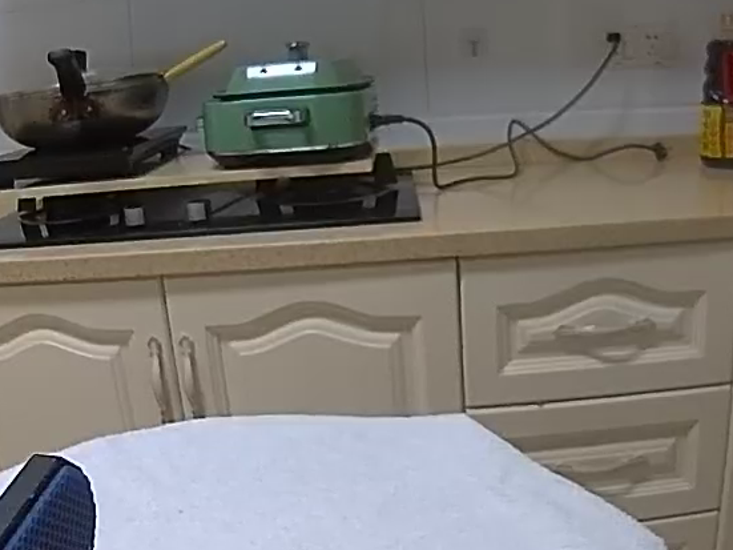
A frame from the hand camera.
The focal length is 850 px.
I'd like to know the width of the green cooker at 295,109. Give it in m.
Approximately 0.156 m.
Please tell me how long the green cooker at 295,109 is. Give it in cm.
Approximately 25.8 cm.
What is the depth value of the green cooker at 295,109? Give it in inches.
Approximately 47.6 in.
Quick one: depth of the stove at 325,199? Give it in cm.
Approximately 129.3 cm.
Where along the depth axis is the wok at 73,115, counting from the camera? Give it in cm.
Approximately 125.5 cm.
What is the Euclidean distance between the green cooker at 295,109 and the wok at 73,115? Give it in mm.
Approximately 380 mm.
